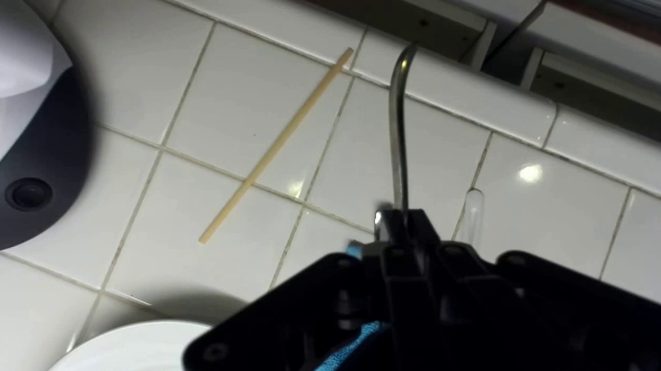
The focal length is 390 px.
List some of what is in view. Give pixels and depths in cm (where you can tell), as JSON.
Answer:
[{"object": "worktop", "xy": [243, 85], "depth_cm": 28.7}, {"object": "metal fork", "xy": [398, 133]}]

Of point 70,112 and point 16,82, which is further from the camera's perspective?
point 70,112

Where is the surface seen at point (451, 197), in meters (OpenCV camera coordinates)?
(0.089, 0.009, 0.282)

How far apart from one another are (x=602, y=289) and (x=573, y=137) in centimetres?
21.7

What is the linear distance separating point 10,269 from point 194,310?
0.134m

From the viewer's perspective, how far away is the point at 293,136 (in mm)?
285

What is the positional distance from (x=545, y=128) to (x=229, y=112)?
0.233 meters

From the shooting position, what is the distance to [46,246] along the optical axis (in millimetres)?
279

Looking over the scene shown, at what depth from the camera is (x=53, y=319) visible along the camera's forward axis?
0.276m

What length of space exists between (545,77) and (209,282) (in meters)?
0.394

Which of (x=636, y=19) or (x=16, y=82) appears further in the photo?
(x=636, y=19)

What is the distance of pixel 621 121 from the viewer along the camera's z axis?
419mm

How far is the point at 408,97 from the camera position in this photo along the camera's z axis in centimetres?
28.7

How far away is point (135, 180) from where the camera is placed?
0.927 feet

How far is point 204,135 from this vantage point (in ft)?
0.935

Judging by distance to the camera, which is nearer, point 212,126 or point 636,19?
point 212,126

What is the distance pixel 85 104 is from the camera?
270 millimetres

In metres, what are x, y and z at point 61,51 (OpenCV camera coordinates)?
(-0.185, -0.093, 0.270)
